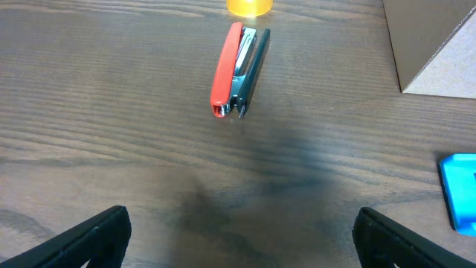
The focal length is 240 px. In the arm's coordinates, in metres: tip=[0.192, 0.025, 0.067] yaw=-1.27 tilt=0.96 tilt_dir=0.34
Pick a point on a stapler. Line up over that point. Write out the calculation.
Stapler: at (233, 82)
Spot straight below the gripper: (243, 239)
Error right in the picture ≈ -0.009 m
Error up in the picture ≈ 0.121 m
Picture right, in the arm's axes = (cos(yaw), sin(yaw)) = (cos(-1.27), sin(-1.27)) = (0.296, -0.955)
Picture up, in the arm's axes = (-sin(yaw), cos(yaw)) = (0.955, 0.296)
Move = error right × picture right + error up × picture up = -0.009 × (0.296, -0.955) + 0.121 × (0.955, 0.296) = (0.113, 0.044) m
Goal = tip + move = (0.192, 0.025) + (0.113, 0.044) = (0.305, 0.069) m
Length of the move = √(0.113² + 0.044²) = 0.121 m
Lined up before moving (within 0.02 m)? 0.121 ≥ 0.02, so no
